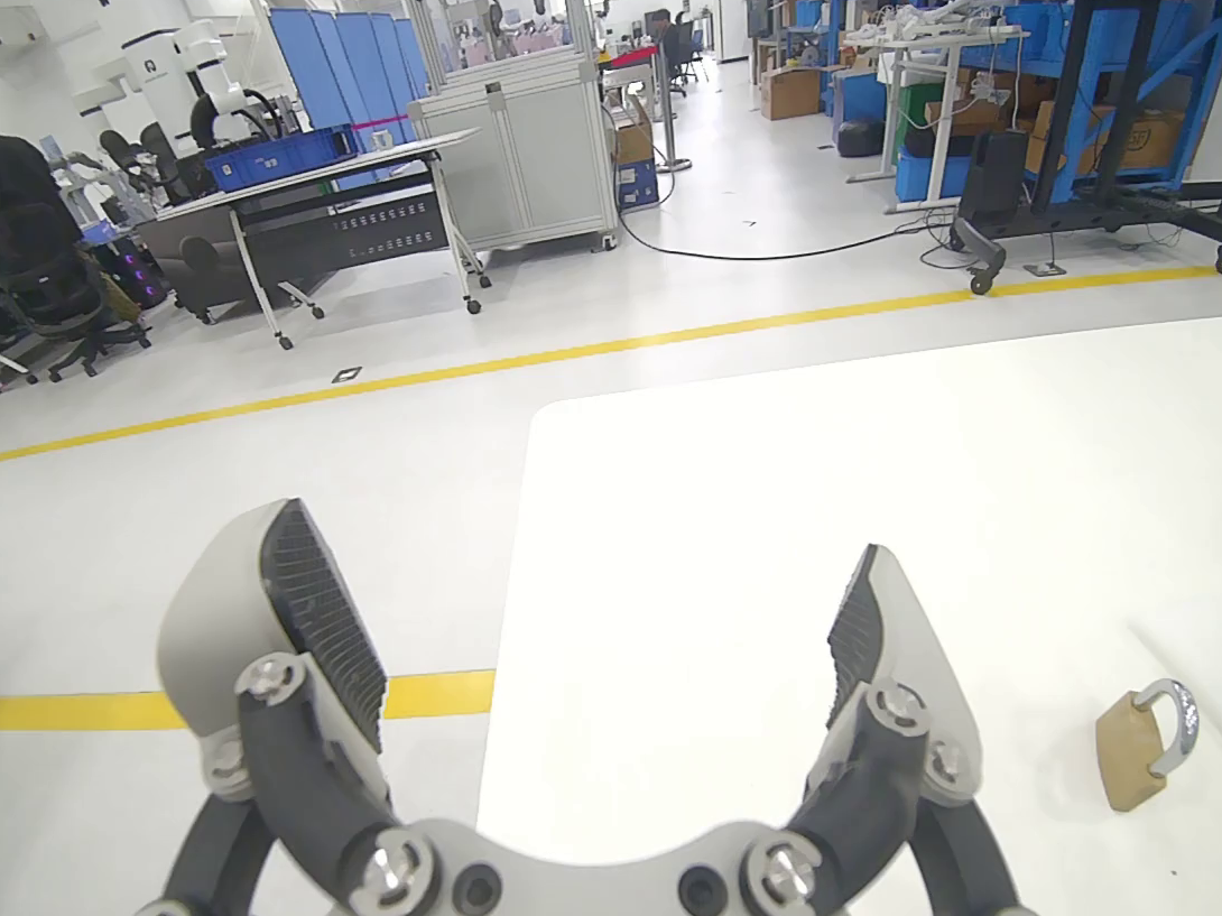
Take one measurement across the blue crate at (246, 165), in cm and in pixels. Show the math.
Physical size ≈ 63.3 cm
Opposite edges: (213, 175), (354, 136)
Size in pixels = √((354 - 213)² + (175 - 136)²) = 146 px
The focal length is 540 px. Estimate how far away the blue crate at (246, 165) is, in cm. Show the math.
Depth = focal length · physical size / size in pixels = 540 · 63.3 / 146 = 234.1 cm
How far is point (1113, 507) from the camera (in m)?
0.336
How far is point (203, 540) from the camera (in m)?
1.622
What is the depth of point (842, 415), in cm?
44.5
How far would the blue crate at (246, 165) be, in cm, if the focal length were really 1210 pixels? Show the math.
Depth = focal length · physical size / size in pixels = 1210 · 63.3 / 146 = 524.6 cm
